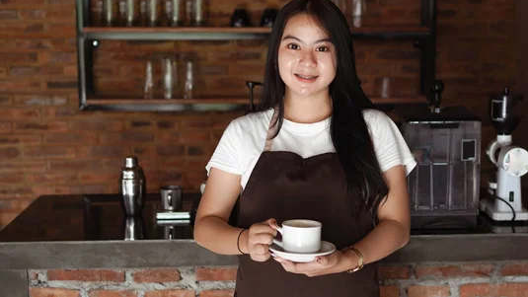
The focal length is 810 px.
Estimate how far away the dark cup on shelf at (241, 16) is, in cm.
441.8
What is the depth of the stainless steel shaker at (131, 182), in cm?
274.2
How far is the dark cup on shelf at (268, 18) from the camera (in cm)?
441.0
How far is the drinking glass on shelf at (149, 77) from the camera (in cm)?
444.9
